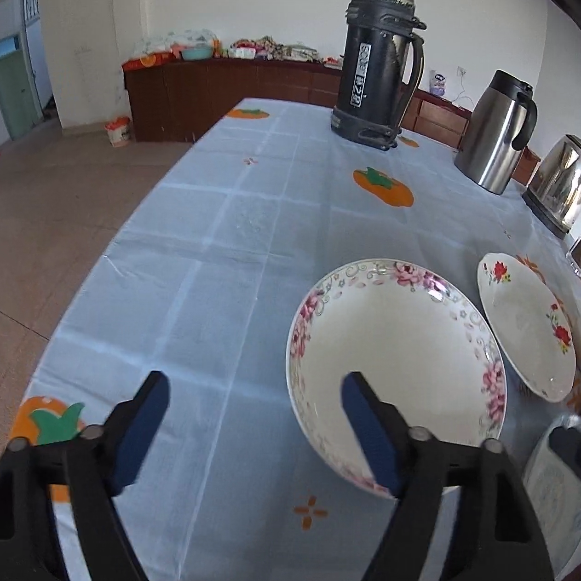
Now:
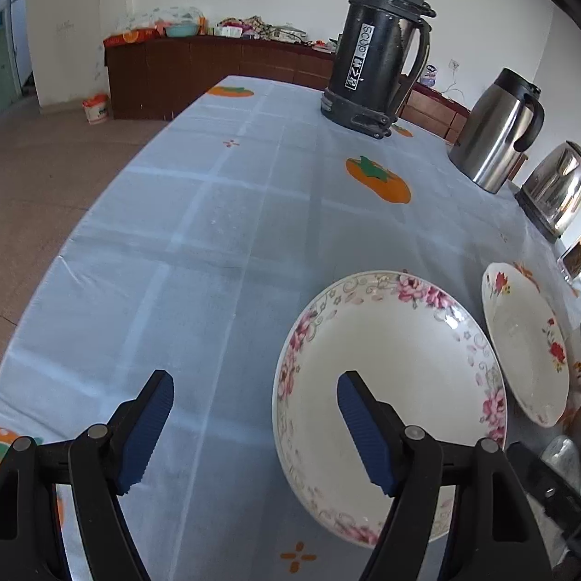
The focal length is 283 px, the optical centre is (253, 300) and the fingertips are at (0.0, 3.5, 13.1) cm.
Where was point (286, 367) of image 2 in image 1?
[298, 332]
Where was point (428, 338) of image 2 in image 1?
[426, 317]
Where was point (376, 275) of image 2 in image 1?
[375, 262]
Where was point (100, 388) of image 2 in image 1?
[140, 358]
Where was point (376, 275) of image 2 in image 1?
[374, 262]
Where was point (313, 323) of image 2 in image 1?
[321, 301]
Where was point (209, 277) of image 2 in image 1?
[234, 270]
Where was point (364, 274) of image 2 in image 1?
[364, 261]
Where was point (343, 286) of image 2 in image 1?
[345, 271]
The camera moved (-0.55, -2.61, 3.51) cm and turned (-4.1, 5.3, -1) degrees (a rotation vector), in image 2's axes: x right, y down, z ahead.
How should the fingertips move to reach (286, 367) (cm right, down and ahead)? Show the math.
In image 1: (298, 332)
Lens distortion: small
Without the rotation = (298, 332) rotated by (4.1, -5.3, 1) degrees = (271, 312)
Disparity in y = 312 - 367 = -55 px
Pixels from centre = 312 - 300 = 12 px
Depth = (focal length * move down - pixels from centre * move ahead) / disparity = (283 * (-2.61) - 12 * 3.51) / (-55) = (-738.63 - 42.12) / (-55) = -780.75 / (-55) = 14.2 cm
Right of the camera = (x - centre x) * depth / focal length = (286 - 253) * 14.2 / 283 = 1.7 cm
Down from the camera = (y - centre y) * depth / focal length = (367 - 300) * 14.2 / 283 = 3.4 cm
Offset = (right, down, depth) - fingertips = (1.7, 3.4, 14.2) - (0.0, 3.5, 13.1) = (1.7, -0.1, 1.1) cm
Between the fingers? maybe
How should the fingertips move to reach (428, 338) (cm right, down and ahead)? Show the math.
In image 1: (426, 317)
Lens distortion: large, but it mostly cancels out here
Without the rotation = (426, 317) rotated by (4.1, -5.3, 1) degrees = (391, 299)
Disparity in y = 299 - 338 = -39 px
Pixels from centre = 299 - 300 = -1 px
Depth = (focal length * move down - pixels from centre * move ahead) / disparity = (283 * (-2.61) - (-1) * 3.51) / (-39) = (-738.63 - (-3.51)) / (-39) = -735.12 / (-39) = 18.8 cm
Right of the camera ≈ 13.5 cm
Down from the camera ≈ 2.9 cm
Offset = (right, down, depth) - fingertips = (13.5, 2.9, 18.8) - (0.0, 3.5, 13.1) = (13.5, -0.6, 5.7) cm
Between the fingers? no
